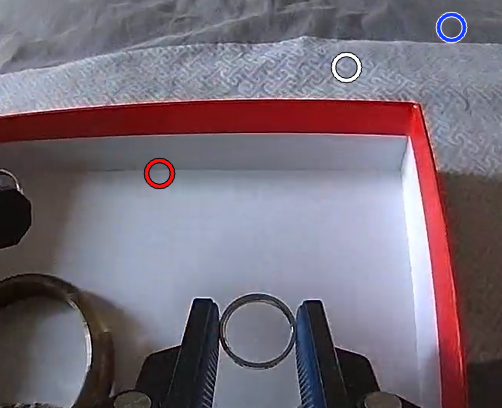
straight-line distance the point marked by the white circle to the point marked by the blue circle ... 8cm
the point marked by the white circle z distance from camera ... 23cm
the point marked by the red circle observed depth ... 20cm
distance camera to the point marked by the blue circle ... 25cm
